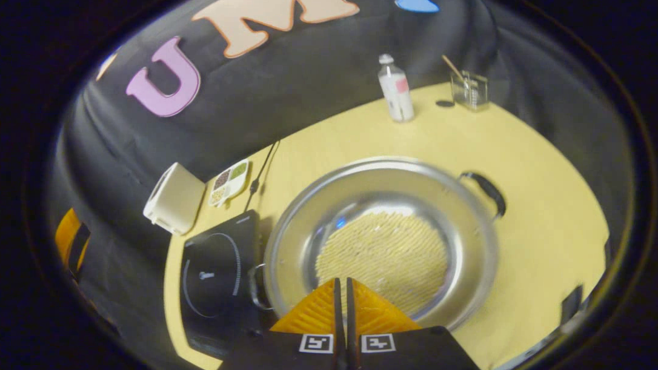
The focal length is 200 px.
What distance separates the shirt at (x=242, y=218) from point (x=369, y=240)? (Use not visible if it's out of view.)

not visible

Point to a bottle, then give the depth in centimeters. (Use not visible if it's out of view.)

(x=395, y=89), 34.7 centimetres

How far is point (x=371, y=118) from point (x=397, y=166)?

Around 30.2 centimetres

